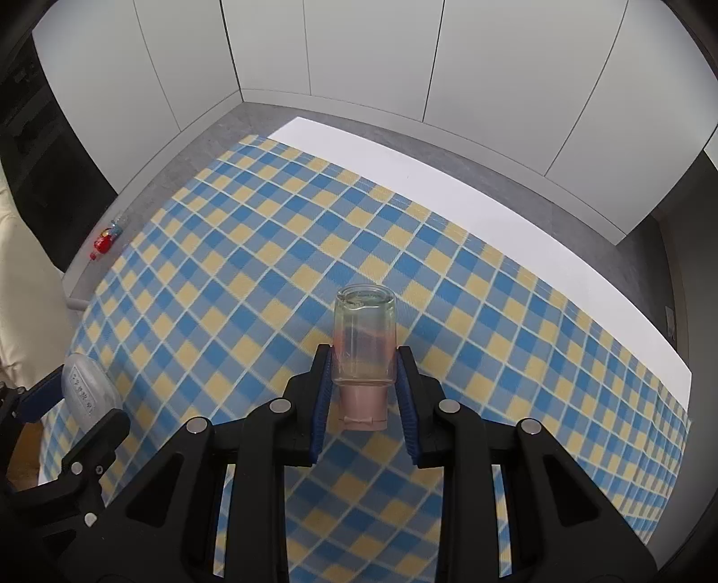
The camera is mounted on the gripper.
Q: If the blue-yellow checked cloth located at [215, 306] were dragged vertically to the bottom of the photo, would the bottom-right quarter contain it?
A) no
B) yes
A: A
Q: With y measured upward from the image's bottom edge, which of the small bottle located at [365, 308] or the pale pink cap located at [362, 403] comes first when sorting by y descending?
A) the pale pink cap
B) the small bottle
A: B
